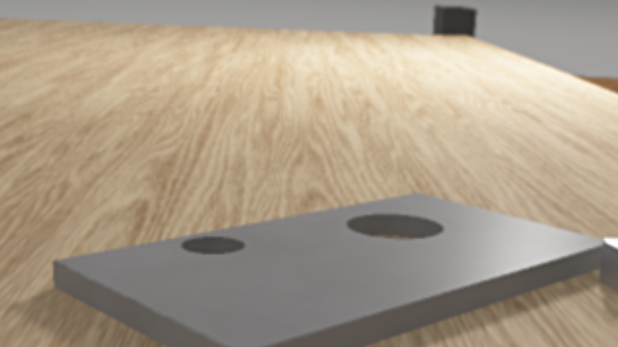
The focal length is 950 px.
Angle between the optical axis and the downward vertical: 78 deg
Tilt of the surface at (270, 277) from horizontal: 0 deg
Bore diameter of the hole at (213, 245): 0.9 inches
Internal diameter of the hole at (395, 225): 1.6 inches
